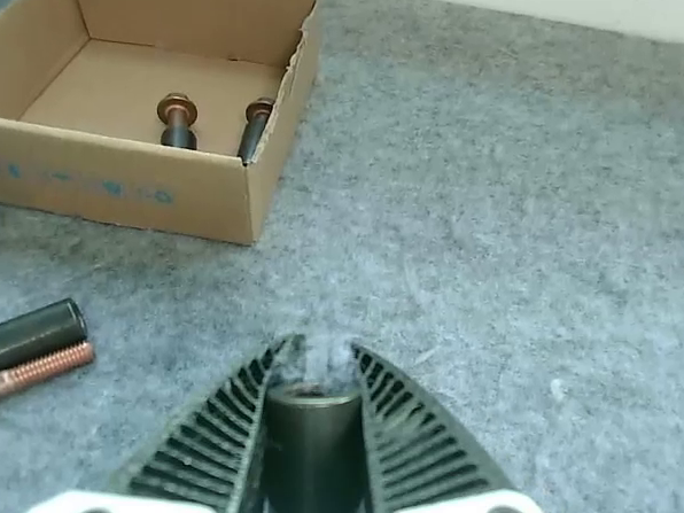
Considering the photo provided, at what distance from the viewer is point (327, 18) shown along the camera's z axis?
0.371 m

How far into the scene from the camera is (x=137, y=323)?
214 millimetres

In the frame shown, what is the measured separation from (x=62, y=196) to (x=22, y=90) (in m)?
0.090

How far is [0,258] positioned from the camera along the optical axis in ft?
0.757

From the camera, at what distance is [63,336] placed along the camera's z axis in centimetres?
19.8

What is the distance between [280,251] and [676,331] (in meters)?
0.177

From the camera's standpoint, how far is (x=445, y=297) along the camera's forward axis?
8.99 inches

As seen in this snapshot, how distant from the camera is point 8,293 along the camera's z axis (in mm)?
220

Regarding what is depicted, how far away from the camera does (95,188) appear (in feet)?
0.743

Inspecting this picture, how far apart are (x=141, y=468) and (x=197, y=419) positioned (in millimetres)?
14

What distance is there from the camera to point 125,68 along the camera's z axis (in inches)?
12.42

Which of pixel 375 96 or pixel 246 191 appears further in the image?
pixel 375 96

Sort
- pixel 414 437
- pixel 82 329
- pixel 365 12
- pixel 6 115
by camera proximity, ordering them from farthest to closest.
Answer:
pixel 365 12 > pixel 6 115 > pixel 82 329 > pixel 414 437

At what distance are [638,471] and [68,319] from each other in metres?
0.217

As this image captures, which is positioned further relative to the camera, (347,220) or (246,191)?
(347,220)

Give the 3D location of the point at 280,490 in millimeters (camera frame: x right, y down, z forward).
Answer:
(-12, 44, 100)

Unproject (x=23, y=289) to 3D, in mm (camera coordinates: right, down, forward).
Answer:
(-134, 14, 222)
